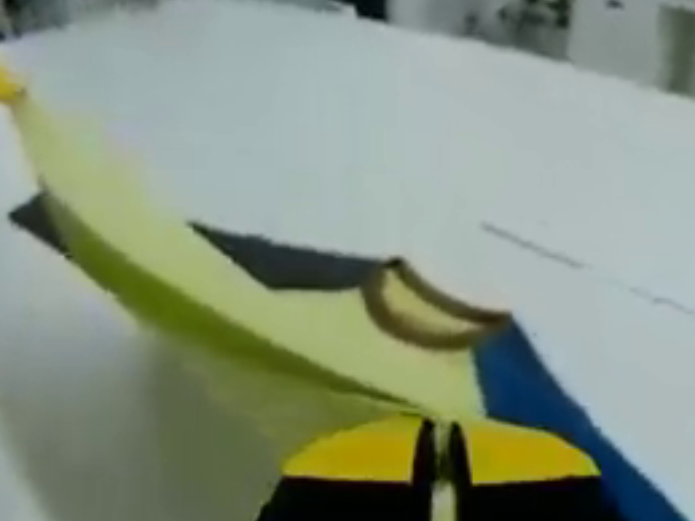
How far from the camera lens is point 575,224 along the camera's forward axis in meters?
0.578

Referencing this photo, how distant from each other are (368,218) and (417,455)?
51.5 centimetres

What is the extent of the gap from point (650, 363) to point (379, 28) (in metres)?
1.128

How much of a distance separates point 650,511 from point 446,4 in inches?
123.96

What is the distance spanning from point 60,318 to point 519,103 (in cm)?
74.1

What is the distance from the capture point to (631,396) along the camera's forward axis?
1.258ft

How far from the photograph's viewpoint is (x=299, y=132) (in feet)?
2.623

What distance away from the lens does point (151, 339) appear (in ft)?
1.517

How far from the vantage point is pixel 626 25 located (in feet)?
6.622

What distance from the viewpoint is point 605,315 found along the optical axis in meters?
0.458

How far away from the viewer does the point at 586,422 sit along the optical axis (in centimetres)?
36.7

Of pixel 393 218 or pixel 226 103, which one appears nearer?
pixel 393 218

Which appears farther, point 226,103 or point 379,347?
point 226,103

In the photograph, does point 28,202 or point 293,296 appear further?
point 28,202

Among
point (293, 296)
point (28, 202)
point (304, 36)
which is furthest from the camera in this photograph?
point (304, 36)

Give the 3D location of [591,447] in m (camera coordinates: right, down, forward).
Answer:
(0.160, 0.133, 0.351)

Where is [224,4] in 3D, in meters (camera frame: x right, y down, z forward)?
(-0.425, -0.809, 1.693)

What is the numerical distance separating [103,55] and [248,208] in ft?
2.957

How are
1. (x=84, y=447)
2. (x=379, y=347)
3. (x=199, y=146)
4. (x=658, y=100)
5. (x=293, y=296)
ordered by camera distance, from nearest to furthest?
(x=84, y=447), (x=379, y=347), (x=293, y=296), (x=199, y=146), (x=658, y=100)

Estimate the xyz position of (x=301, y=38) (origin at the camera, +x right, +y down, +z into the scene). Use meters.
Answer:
(-0.117, -0.511, 1.261)

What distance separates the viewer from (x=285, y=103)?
2.966 feet

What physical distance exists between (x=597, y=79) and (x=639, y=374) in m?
0.770

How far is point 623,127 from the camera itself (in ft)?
2.586
